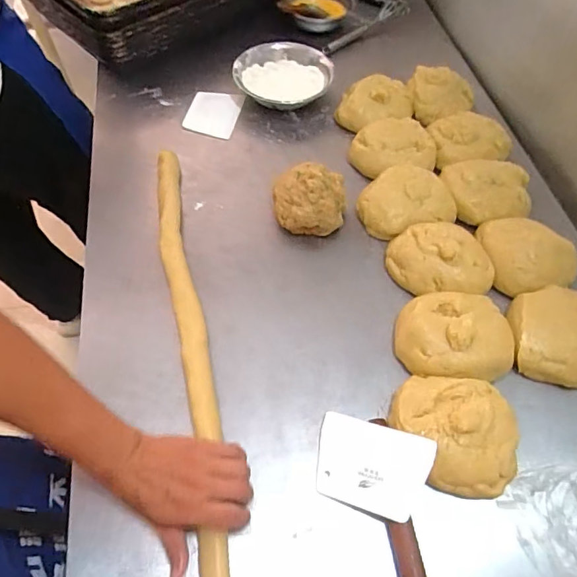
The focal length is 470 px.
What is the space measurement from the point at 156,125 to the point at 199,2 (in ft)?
0.940

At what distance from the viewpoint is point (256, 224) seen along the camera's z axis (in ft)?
2.451

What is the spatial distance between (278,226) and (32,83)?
0.481 metres

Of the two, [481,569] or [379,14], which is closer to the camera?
[481,569]

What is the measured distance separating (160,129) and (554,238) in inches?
27.82

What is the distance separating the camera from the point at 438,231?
68.6 cm

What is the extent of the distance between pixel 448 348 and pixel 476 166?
0.350m

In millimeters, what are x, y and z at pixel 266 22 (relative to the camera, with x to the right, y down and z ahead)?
(-48, -578, 1010)

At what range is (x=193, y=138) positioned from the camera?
2.792ft

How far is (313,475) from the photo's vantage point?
0.546 m

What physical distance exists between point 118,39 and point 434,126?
604 mm

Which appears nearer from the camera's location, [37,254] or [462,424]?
[462,424]

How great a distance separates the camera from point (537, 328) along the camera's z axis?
23.91 inches

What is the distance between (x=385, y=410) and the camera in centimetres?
58.5

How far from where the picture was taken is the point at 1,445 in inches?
22.15

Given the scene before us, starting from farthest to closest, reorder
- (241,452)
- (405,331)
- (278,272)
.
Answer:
(278,272), (405,331), (241,452)

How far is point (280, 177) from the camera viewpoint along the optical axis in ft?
2.573

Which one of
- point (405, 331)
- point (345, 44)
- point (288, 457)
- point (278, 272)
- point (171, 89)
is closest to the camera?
point (288, 457)

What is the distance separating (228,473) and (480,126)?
0.711m

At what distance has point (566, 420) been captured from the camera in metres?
0.592

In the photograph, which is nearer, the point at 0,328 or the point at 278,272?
the point at 0,328

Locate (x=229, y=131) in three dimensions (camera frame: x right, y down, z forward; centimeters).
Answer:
(-10.8, -28.7, 84.9)

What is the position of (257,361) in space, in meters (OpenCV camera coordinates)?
(-0.042, 0.098, 0.625)
